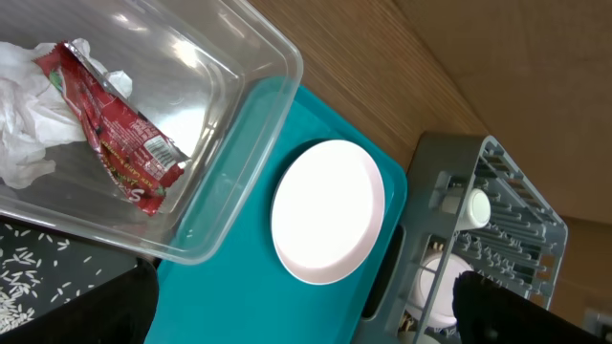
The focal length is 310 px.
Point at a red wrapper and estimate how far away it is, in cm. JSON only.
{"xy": [137, 151], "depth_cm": 26.1}
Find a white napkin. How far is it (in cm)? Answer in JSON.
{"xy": [39, 122], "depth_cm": 21.4}
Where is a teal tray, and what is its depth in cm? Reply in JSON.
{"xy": [234, 300], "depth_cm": 35.3}
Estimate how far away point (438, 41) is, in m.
0.49
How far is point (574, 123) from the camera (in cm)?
52.3
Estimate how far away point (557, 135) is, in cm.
57.2
